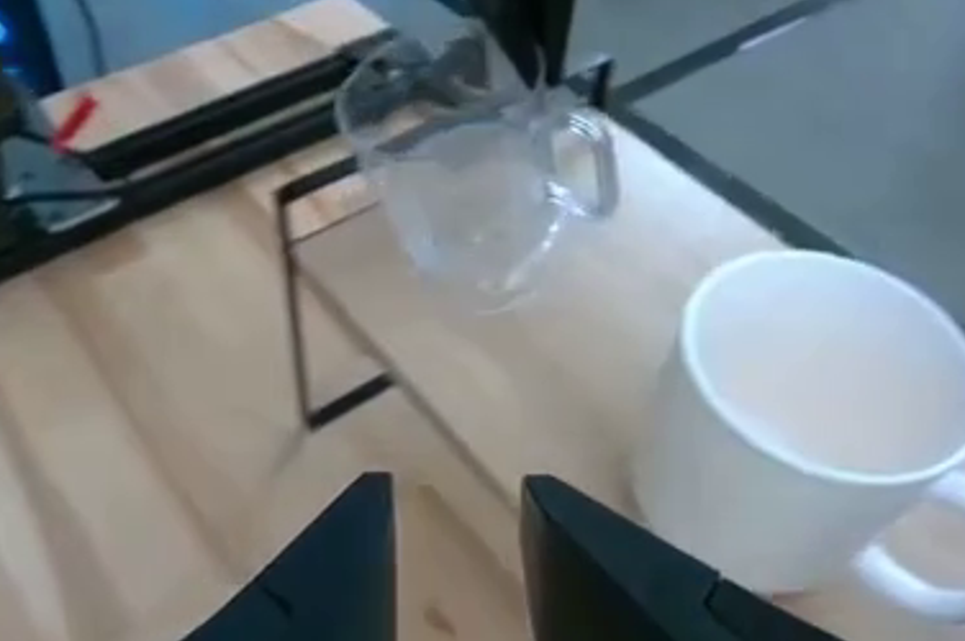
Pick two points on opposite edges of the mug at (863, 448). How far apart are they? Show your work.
Real size ~ 9.8 cm
Edge pixels: (823, 583), (912, 288)
Size in the image = sqrt((912 - 823)**2 + (583 - 288)**2) = 308 px
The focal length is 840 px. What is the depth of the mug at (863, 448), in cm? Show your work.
Distance = focal length * real size / size in the image = 840 * 9.8 / 308 = 26.7 cm
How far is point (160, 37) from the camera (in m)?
2.380
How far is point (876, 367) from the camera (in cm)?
26.5
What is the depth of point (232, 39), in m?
0.784
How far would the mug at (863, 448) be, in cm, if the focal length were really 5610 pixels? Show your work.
Distance = focal length * real size / size in the image = 5610 * 9.8 / 308 = 178.5 cm
